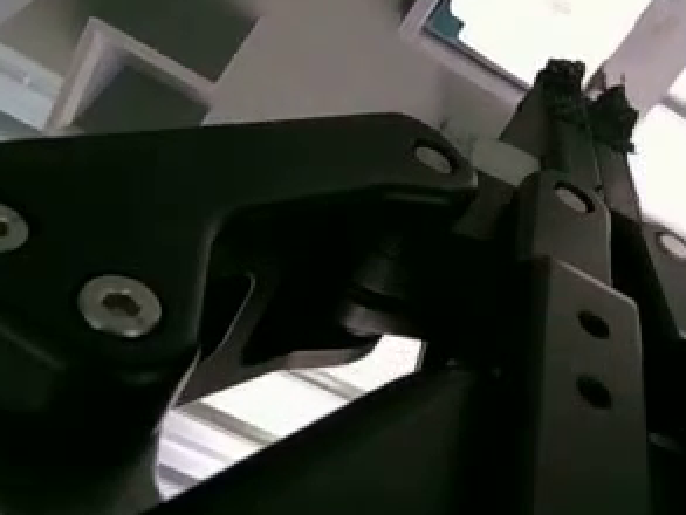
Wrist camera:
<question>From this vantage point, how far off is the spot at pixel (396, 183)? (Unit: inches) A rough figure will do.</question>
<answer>The distance between the lens and the spot at pixel (396, 183) is 4 in.</answer>
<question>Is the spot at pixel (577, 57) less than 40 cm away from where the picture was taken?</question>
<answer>Yes</answer>
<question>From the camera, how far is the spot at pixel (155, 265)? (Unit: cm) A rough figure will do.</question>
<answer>From the lens, the spot at pixel (155, 265) is about 8 cm away.</answer>
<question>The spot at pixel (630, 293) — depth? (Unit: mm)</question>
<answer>The distance from the camera to the spot at pixel (630, 293) is 116 mm.</answer>
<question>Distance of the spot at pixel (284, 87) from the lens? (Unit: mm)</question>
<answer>The z-distance from the camera to the spot at pixel (284, 87) is 275 mm.</answer>
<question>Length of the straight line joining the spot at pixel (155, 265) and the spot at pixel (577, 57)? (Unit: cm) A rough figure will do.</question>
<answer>The distance from the spot at pixel (155, 265) to the spot at pixel (577, 57) is 18 cm.</answer>
